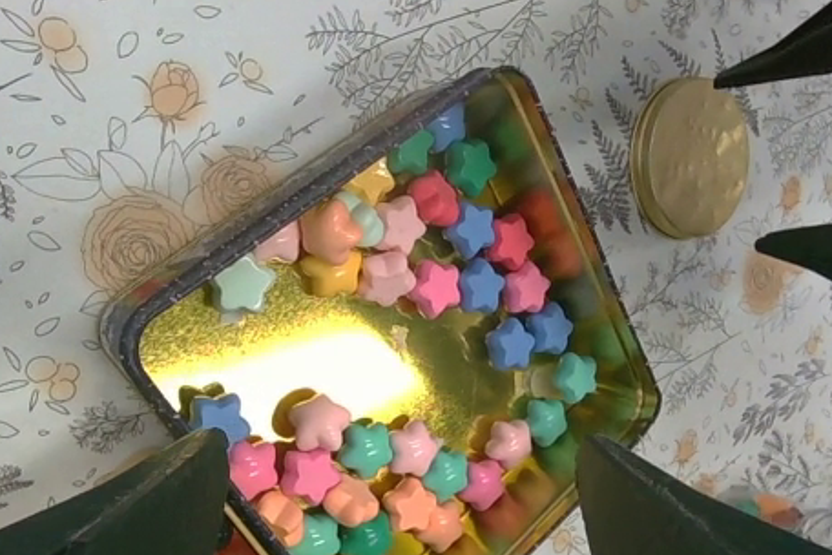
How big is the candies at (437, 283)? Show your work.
Actual size ~ 2.1 cm
Edges: (429, 316), (442, 264)
Apparent size = sqrt((442 - 429)**2 + (316 - 264)**2) = 54 px
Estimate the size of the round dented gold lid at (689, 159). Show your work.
Actual size ~ 8.1 cm
Edges: (689, 77), (689, 238)
Apparent size = 238 - 77 = 161 px
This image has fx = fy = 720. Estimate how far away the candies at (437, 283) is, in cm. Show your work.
Distance = focal length * actual size / apparent size = 720 * 2.1 / 54 = 28.0 cm
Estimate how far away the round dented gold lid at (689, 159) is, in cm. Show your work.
Distance = focal length * actual size / apparent size = 720 * 8.1 / 161 = 36.2 cm
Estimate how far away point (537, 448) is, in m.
0.34
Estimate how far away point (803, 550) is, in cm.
8.6
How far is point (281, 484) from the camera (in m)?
0.27
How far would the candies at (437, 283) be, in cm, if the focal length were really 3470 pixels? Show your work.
Distance = focal length * actual size / apparent size = 3470 * 2.1 / 54 = 134.9 cm
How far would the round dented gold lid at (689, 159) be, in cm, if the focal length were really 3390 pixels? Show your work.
Distance = focal length * actual size / apparent size = 3390 * 8.1 / 161 = 170.6 cm
